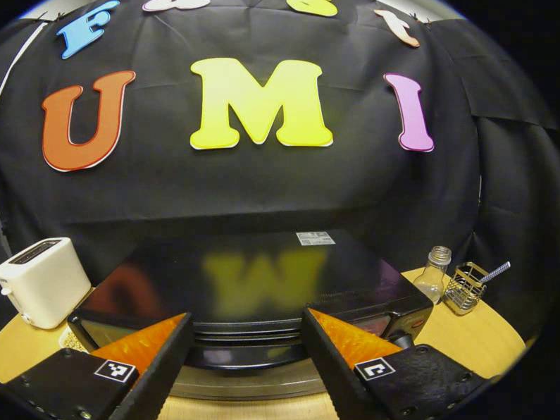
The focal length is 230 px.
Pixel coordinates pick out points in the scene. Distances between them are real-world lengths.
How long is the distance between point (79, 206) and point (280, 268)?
0.508m

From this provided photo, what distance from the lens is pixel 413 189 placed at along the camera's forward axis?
57.4 centimetres

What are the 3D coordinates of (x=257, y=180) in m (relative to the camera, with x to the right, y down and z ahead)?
(-0.048, -0.072, 0.482)

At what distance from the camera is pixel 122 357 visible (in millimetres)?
63

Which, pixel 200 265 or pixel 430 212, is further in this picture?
pixel 430 212

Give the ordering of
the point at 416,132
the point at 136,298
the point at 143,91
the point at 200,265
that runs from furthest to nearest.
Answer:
the point at 416,132, the point at 143,91, the point at 200,265, the point at 136,298

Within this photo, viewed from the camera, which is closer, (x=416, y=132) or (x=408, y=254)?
(x=416, y=132)

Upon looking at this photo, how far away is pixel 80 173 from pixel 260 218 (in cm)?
45.6

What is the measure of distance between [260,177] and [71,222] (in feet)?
1.598

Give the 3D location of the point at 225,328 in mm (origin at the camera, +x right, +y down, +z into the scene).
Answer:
(-34, 88, 126)

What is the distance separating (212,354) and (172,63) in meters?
0.619

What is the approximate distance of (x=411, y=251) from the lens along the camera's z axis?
0.621 metres

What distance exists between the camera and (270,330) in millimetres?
127

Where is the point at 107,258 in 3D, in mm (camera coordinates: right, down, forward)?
(-410, 130, 411)

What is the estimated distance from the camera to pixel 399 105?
521 mm

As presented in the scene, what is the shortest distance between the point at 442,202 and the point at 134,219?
88.6 cm

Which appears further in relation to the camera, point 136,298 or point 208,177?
point 208,177

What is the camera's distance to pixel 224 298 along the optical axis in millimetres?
158

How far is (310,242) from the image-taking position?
268 millimetres

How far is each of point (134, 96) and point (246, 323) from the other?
1.839 ft

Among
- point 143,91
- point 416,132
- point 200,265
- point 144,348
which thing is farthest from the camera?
point 416,132

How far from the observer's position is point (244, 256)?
231 mm

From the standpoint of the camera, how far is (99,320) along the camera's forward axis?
0.107m
